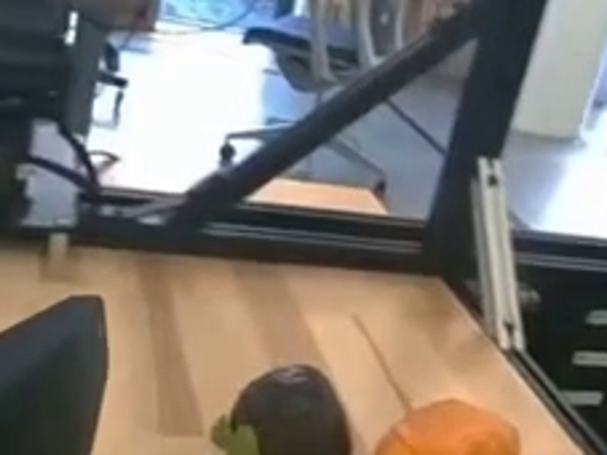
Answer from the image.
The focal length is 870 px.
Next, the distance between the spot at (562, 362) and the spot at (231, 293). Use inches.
13.4

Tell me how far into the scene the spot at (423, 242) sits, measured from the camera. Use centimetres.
72.6

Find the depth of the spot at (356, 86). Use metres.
0.653

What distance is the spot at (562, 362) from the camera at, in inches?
31.1

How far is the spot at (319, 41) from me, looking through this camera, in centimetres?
335.1

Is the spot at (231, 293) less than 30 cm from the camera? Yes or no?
No

